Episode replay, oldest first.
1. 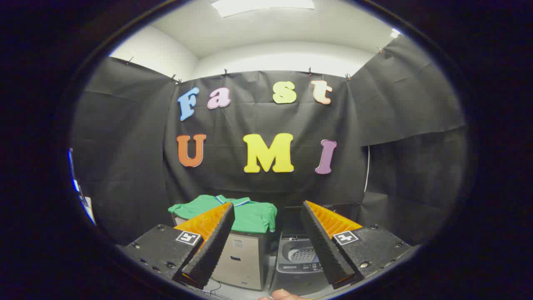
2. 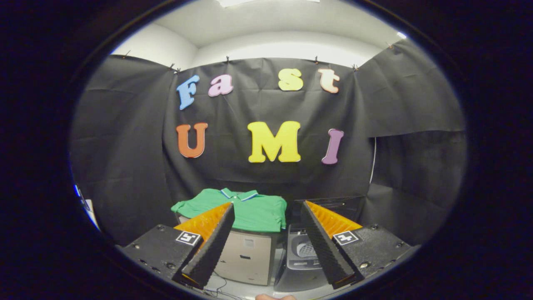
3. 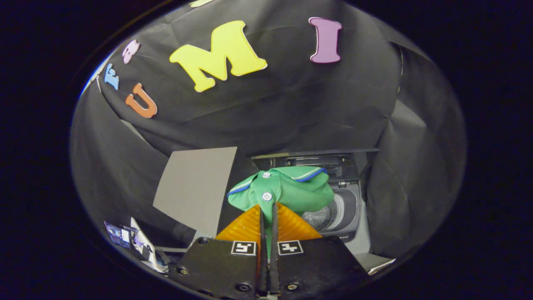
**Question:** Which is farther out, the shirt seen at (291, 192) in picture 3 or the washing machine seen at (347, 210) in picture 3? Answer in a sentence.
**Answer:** I'd go with the washing machine.

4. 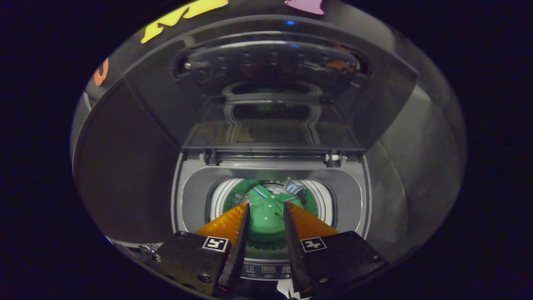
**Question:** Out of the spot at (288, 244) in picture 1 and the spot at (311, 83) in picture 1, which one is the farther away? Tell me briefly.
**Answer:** The spot at (311, 83) in picture 1.

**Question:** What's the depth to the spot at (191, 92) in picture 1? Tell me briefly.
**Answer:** Depth: 1047 millimeters.

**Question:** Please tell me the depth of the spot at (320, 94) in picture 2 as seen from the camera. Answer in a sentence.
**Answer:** The spot at (320, 94) in picture 2 sits about 849 millimeters away.

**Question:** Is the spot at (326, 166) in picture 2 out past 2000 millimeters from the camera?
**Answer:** No.

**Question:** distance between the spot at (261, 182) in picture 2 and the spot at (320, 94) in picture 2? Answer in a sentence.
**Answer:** It comes to 865 millimeters.

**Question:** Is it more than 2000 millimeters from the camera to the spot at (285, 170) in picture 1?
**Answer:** No.

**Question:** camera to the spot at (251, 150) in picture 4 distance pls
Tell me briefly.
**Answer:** About 193 millimeters from the camera.

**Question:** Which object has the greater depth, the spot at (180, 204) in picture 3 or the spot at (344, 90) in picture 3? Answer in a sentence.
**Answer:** My answer is the spot at (344, 90) in picture 3.

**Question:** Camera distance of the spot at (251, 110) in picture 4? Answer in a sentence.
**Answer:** Its depth is about 134 millimeters.

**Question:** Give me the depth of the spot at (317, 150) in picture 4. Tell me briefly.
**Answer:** 193 millimeters, roughly.

